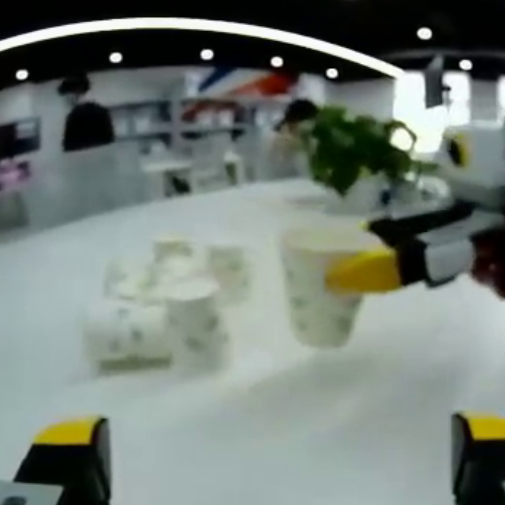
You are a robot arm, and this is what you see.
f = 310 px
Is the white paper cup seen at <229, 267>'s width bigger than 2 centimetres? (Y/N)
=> Y
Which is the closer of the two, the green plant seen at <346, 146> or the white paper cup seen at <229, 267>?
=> white paper cup
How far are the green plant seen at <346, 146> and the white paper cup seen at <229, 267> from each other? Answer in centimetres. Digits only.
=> 50.8
